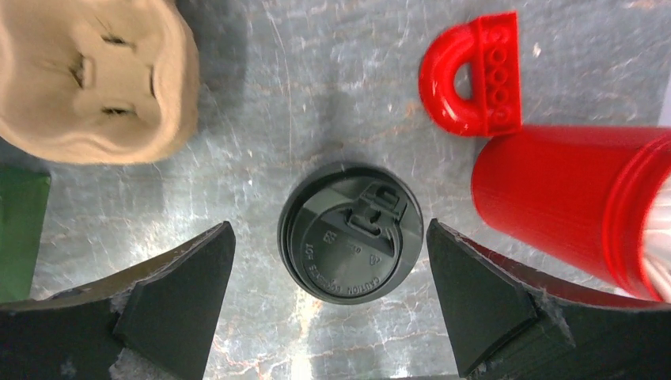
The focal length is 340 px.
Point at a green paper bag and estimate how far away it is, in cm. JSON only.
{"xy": [24, 185], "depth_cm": 24.2}
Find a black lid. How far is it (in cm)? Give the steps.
Pixel: (350, 229)
Opposite edges: (350, 163), (350, 303)
Apparent size = 303 - 163 = 140 px
Real size: about 8.5 cm
Distance = focal length * real size / apparent size = 340 * 8.5 / 140 = 20.6 cm
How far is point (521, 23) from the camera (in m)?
0.297
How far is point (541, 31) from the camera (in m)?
0.302
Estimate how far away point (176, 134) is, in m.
0.201
